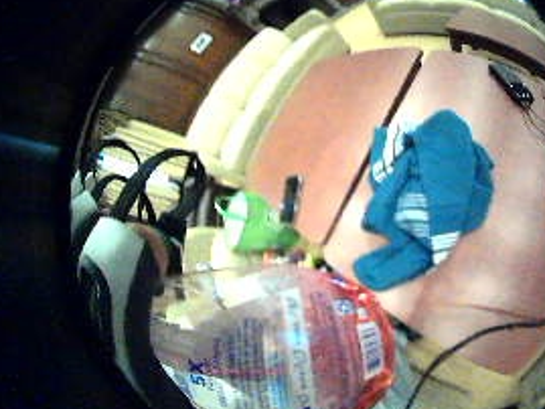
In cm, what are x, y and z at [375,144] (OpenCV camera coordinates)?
(19.5, -12.1, 26.6)

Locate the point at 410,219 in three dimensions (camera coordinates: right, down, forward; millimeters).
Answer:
(220, 28, 204)

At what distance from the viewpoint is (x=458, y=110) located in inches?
5.38

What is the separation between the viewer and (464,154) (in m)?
0.12

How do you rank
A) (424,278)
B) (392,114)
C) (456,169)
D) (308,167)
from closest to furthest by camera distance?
(456,169) < (424,278) < (392,114) < (308,167)

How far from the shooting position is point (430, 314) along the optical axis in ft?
0.51

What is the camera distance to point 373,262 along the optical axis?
261 millimetres

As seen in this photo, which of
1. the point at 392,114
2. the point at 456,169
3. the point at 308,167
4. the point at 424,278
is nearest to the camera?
the point at 456,169

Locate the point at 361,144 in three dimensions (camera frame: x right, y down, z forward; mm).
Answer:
(185, -132, 305)

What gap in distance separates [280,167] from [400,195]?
0.39 meters

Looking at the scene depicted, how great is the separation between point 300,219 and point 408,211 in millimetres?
256

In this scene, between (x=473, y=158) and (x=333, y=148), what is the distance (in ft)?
1.02

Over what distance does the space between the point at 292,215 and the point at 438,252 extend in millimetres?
349

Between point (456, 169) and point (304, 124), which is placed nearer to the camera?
point (456, 169)

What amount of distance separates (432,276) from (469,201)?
15.0 centimetres

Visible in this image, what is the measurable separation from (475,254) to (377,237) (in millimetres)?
198

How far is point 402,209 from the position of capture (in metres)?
0.22

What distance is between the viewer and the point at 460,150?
0.424 feet

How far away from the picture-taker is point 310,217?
0.39 m

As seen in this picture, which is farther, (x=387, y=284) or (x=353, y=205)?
(x=353, y=205)

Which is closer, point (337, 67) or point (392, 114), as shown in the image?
point (392, 114)

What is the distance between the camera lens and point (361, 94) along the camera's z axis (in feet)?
1.09

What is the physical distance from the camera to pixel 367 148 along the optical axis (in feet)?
0.95
